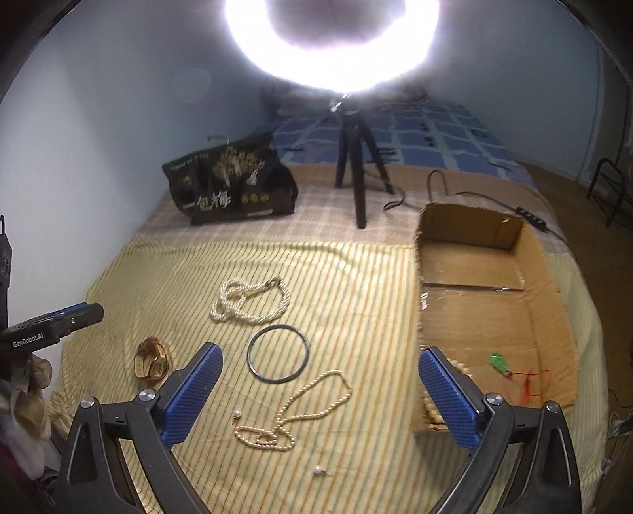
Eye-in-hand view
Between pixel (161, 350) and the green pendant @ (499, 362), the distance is 0.41 meters.
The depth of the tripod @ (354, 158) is 0.33 meters.
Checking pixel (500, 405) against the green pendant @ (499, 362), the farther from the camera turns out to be the green pendant @ (499, 362).
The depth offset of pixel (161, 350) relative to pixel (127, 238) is -0.22 meters.
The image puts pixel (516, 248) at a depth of 0.27 meters.
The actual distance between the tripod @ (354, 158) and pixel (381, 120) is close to 0.63 meters.
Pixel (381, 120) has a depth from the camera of 0.77 meters.
